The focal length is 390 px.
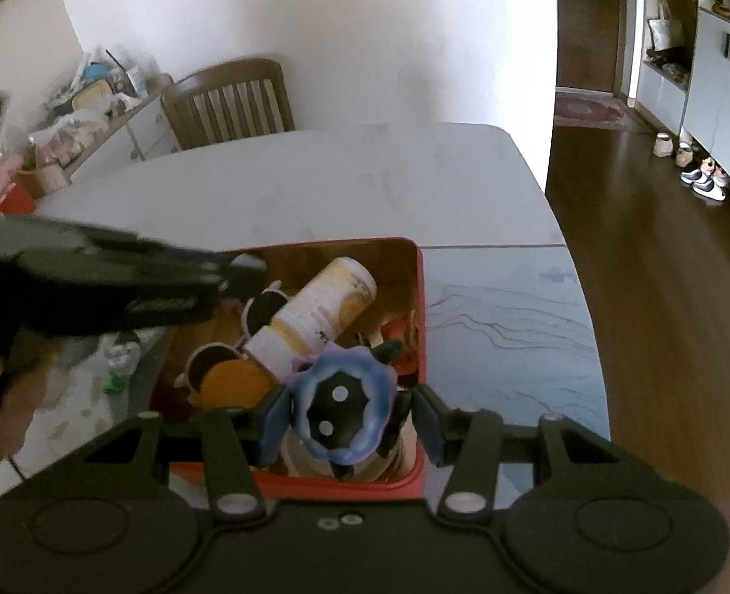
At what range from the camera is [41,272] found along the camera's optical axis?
0.301ft

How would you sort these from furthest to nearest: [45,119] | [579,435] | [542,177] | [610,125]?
[610,125], [542,177], [45,119], [579,435]

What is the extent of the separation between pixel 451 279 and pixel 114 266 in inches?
10.85

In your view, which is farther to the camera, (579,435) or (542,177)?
(542,177)

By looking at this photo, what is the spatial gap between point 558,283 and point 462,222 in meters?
0.119

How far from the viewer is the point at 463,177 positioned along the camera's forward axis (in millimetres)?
438

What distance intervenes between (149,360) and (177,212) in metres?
0.253

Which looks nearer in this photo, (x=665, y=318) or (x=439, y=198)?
(x=439, y=198)

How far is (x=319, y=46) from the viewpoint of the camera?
39.51 inches

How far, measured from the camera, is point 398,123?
21.71 inches

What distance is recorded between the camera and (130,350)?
0.322 metres

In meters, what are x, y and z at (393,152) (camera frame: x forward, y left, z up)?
(0.497, -0.039, 0.194)

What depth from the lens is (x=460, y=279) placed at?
1.104 feet

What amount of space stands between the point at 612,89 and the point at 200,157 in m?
3.006

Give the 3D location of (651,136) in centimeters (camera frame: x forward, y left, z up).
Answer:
(183.0, -185.7, 104.1)

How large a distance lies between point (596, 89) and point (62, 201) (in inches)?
125.18

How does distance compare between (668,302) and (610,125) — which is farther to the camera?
(610,125)

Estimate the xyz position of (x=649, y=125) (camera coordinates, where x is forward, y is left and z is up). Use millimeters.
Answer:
(1896, -1928, 1162)

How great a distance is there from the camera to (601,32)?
1860 mm

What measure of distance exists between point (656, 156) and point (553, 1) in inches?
57.73

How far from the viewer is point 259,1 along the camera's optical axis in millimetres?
886

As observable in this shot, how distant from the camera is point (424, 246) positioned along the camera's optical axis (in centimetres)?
37.1

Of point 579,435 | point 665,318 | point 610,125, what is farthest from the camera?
point 610,125
